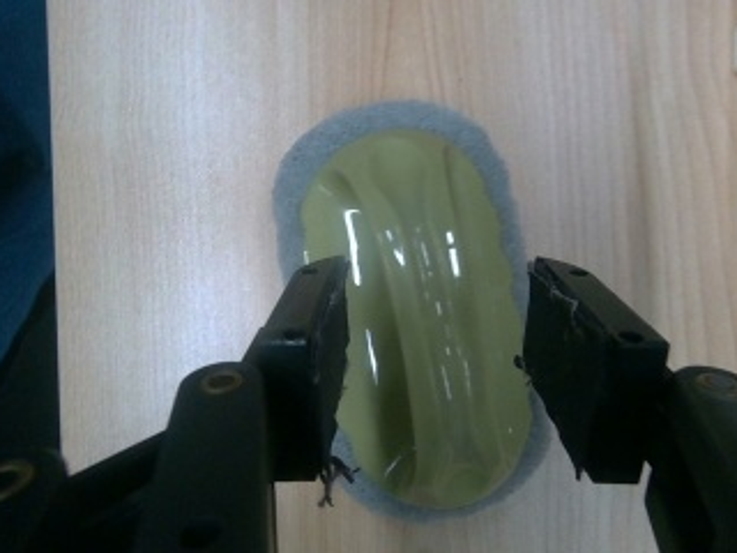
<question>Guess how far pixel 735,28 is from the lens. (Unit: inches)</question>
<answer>7.3 inches</answer>
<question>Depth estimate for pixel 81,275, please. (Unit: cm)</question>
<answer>17.9 centimetres</answer>
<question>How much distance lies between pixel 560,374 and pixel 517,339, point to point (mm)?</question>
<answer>70 millimetres</answer>
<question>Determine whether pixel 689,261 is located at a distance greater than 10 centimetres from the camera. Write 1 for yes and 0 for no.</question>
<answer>1</answer>
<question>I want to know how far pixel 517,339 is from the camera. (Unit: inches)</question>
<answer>6.2 inches</answer>
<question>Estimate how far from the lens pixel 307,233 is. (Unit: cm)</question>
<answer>15.6 centimetres</answer>
